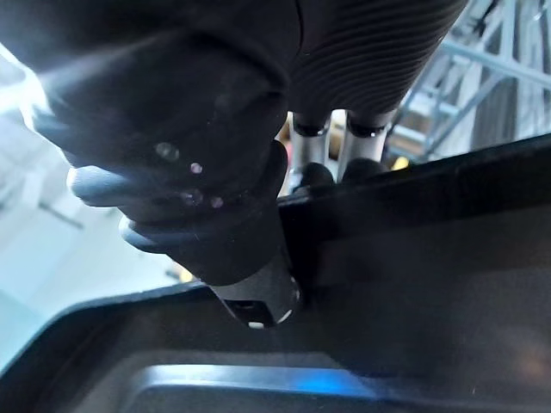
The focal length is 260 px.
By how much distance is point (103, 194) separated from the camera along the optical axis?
0.207 ft

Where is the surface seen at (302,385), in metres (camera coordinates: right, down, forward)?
(0.015, 0.074, 0.114)

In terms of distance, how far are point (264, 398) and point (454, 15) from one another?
152 mm

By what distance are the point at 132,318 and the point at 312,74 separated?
170mm

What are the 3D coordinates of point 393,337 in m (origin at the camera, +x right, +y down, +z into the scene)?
(0.052, 0.051, 0.109)

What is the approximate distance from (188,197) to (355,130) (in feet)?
0.331

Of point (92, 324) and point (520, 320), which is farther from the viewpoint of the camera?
point (92, 324)

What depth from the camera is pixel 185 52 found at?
0.043m

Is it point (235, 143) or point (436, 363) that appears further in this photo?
point (436, 363)

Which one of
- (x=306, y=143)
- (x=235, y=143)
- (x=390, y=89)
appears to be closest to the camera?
(x=235, y=143)

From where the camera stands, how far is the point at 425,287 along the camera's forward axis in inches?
4.39

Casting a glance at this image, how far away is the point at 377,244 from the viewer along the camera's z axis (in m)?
0.120

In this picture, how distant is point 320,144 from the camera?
0.504 feet

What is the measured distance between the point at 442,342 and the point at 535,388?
30mm

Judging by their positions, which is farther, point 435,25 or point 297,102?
point 297,102

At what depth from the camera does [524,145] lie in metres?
0.091

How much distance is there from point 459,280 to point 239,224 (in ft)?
0.320

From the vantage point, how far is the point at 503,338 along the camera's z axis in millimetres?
95

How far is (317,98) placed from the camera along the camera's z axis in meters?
0.097

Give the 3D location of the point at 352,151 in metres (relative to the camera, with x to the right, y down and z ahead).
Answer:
(0.045, -0.035, 0.141)

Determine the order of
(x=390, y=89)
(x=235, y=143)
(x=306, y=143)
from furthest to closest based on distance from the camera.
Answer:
1. (x=306, y=143)
2. (x=390, y=89)
3. (x=235, y=143)

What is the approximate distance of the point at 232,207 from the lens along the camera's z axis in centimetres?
6.9

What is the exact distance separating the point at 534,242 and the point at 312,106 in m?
0.100
